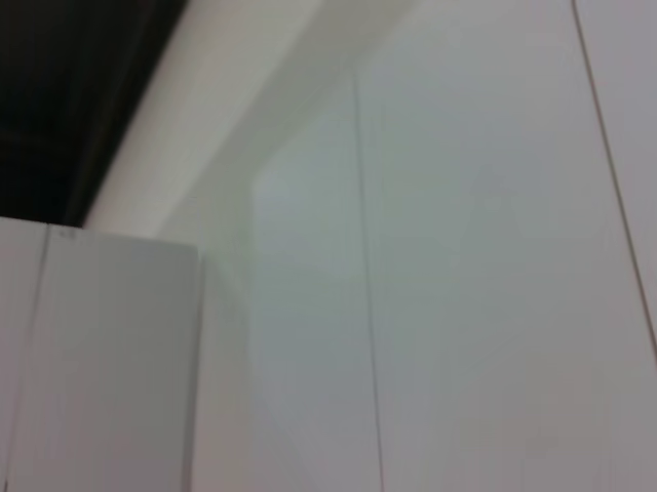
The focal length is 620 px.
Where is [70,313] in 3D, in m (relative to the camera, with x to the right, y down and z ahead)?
(-0.552, 0.136, 1.306)

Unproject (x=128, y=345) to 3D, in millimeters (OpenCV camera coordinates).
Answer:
(-436, 207, 1320)

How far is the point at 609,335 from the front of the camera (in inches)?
18.89

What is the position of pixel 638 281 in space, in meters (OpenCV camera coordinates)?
(0.225, 0.025, 0.466)

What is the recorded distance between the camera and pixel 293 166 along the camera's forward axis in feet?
3.39

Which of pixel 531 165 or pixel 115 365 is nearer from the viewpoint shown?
pixel 531 165

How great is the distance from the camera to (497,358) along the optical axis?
573mm

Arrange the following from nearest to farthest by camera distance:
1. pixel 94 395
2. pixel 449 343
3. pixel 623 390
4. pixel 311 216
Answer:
pixel 623 390 → pixel 449 343 → pixel 311 216 → pixel 94 395

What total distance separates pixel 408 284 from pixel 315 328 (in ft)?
0.70

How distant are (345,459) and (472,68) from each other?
476mm

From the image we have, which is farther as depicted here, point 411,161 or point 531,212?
point 411,161

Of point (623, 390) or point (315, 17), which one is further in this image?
point (315, 17)

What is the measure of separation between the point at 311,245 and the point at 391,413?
1.037 ft

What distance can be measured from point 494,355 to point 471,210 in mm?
149

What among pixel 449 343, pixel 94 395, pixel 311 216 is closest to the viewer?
pixel 449 343

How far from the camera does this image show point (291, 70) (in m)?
1.11

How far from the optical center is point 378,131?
31.97 inches

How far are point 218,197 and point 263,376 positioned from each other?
50.5cm

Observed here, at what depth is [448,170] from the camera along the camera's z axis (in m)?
0.67

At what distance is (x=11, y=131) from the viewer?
457.2 centimetres

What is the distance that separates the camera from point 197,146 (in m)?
1.57

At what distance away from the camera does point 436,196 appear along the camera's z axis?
685mm

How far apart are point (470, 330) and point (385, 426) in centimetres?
16.8
